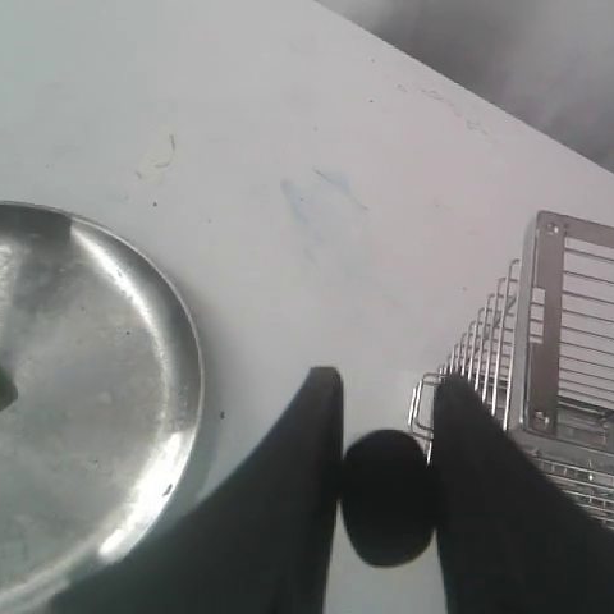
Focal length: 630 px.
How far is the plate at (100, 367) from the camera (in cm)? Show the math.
Real span ≈ 23.4 cm
Edges: (98, 225), (98, 567)
Apparent span = 567 − 225 = 342 px
Distance from the camera = focal length × real span / apparent span = 630 × 23.4 / 342 = 43.1 cm
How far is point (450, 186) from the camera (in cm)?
56.9
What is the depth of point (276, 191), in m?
0.528
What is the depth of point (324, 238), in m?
0.514
